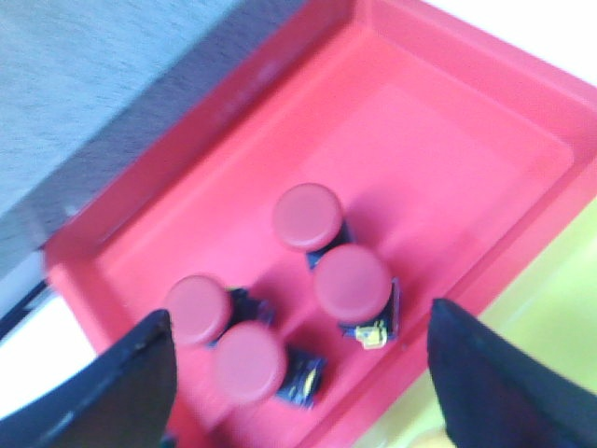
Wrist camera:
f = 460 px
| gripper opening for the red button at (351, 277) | 0.037 m |
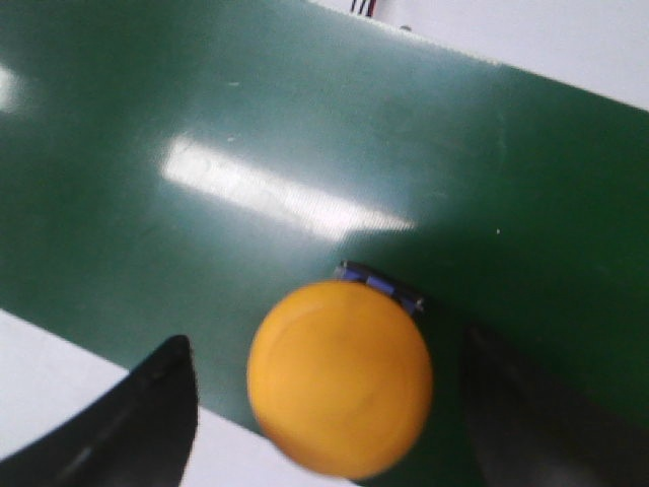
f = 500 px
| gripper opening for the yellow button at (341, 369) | 0.042 m |
